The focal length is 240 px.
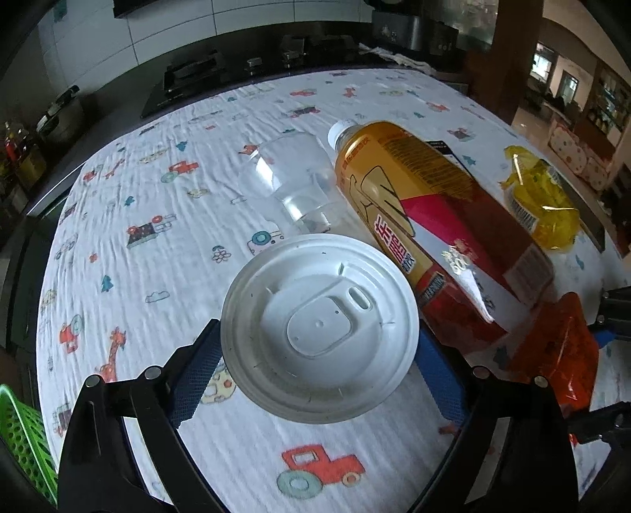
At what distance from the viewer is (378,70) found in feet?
1.391

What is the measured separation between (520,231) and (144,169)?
0.358m

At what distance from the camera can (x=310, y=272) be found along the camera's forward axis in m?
0.125

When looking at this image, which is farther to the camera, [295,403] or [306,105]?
[306,105]

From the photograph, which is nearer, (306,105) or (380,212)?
(380,212)

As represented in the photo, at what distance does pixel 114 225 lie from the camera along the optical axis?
0.184 metres

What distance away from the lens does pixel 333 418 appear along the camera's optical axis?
0.279 ft

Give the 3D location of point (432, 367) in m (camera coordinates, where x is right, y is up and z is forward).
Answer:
(0.047, -0.046, 0.084)

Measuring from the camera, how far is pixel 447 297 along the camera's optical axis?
9.8cm

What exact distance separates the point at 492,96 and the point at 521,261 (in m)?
1.020

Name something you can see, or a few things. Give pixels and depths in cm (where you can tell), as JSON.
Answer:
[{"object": "orange drink bottle", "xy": [426, 212], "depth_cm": 10.2}, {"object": "clear plastic cup", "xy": [292, 185]}, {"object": "white plastic cup lid", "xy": [319, 327], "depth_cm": 11.5}, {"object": "green perforated basket", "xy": [24, 446]}]

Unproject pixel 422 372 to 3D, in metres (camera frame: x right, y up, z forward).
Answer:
(0.047, -0.052, 0.092)

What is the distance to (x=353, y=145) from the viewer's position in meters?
0.137

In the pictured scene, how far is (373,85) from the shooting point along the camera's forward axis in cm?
35.3

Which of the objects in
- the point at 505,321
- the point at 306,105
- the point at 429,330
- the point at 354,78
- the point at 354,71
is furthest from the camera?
the point at 354,71

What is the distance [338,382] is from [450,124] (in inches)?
13.60

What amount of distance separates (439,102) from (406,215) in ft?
1.202

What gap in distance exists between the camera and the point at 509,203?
17.2 cm
